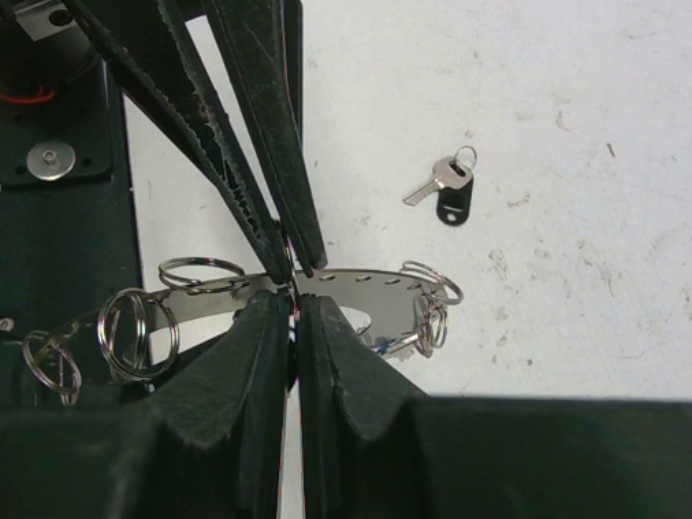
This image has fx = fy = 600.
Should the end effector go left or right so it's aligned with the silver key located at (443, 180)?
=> right
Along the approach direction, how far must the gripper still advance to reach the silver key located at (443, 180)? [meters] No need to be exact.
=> 0.21
